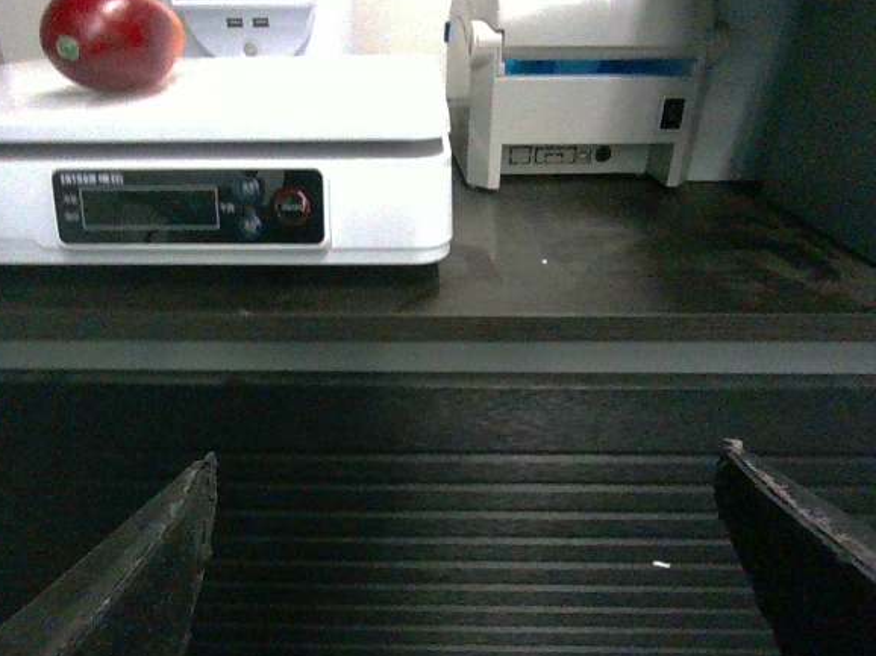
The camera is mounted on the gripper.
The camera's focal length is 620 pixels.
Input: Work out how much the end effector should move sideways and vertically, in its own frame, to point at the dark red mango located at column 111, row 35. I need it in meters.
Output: You'd move 0.164 meters left and 0.047 meters up.
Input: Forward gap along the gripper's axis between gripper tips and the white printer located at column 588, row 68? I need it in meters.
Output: Something like 0.404 meters.
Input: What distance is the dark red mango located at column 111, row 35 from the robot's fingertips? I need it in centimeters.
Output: My estimate: 32.3 centimeters.
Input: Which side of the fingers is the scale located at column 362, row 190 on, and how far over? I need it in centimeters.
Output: Estimate: 3.2 centimeters left.
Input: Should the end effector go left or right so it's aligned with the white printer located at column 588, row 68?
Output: From what I can see, right.
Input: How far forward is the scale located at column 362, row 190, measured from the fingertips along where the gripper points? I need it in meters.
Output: Still 0.217 meters.
